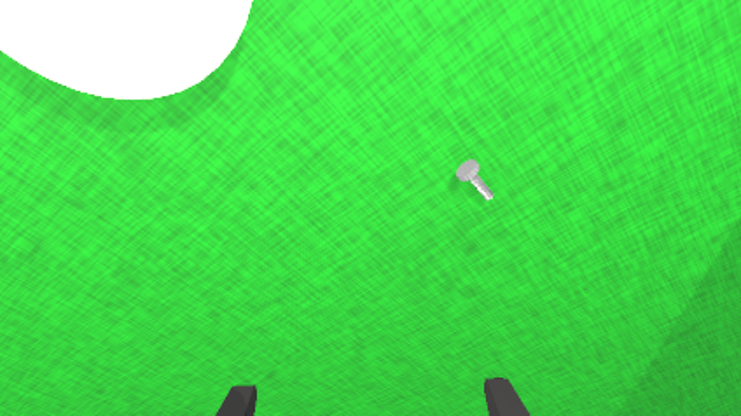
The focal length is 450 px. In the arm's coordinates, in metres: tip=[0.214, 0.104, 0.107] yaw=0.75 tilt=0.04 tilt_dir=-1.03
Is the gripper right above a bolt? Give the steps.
Bolt: at (469, 172)
Spot straight below the gripper: (369, 154)
Gap right in the image ≈ 0.059 m
Gap up in the image ≈ -0.006 m
Image right, in the arm's axes = (cos(yaw), sin(yaw)) = (cos(0.75), sin(0.75)) = (0.732, 0.682)
Image up, in the arm's axes = (-sin(yaw), cos(yaw)) = (-0.682, 0.732)
Move = gap right × image right + gap up × image up = 0.059 × (0.732, 0.682) + (-0.006) × (-0.682, 0.732) = (0.047, 0.036) m
New position = tip + move = (0.214, 0.104) + (0.047, 0.036) = (0.261, 0.140) m
Distance to move = √(0.047² + 0.036²) = 0.059 m
Lined up (within 0.02 m)? 0.059 ≥ 0.02, so no
